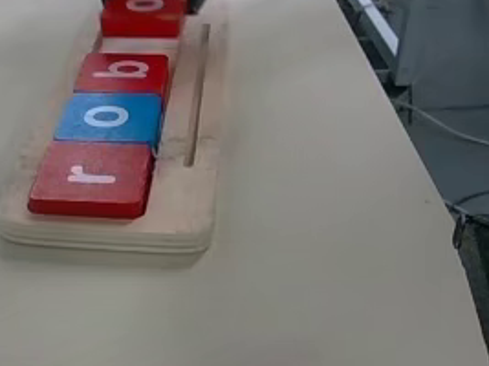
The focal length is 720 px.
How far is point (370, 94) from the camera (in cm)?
25.6
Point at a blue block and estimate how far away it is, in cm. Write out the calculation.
Location: (94, 116)
Opposite edges: (62, 114), (159, 121)
Apparent span = sqrt((159 - 62)**2 + (121 - 114)**2) = 97 px
Real span ~ 3.1 cm
Distance from the camera = focal length * real span / apparent span = 720 * 3.1 / 97 = 23.0 cm
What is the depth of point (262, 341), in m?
0.163
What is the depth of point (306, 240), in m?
0.193
